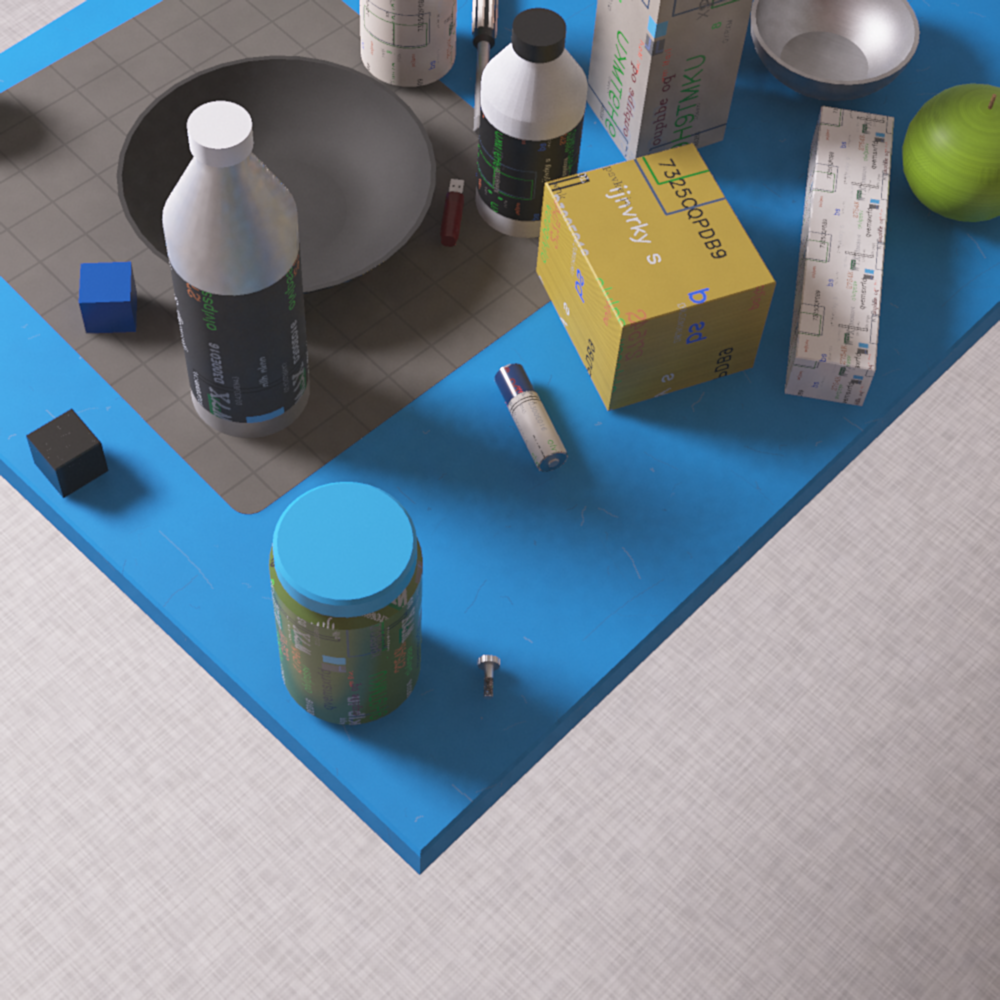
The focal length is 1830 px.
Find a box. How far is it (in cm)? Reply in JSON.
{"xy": [652, 275], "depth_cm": 99.9}
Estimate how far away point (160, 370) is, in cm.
104.7
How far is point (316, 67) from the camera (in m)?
1.13
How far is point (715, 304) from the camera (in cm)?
99.5
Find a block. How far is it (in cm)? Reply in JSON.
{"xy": [67, 453], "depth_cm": 98.0}
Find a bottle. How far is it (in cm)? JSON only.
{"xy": [237, 280], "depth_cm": 90.8}
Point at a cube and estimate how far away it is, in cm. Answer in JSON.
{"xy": [108, 297], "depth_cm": 103.7}
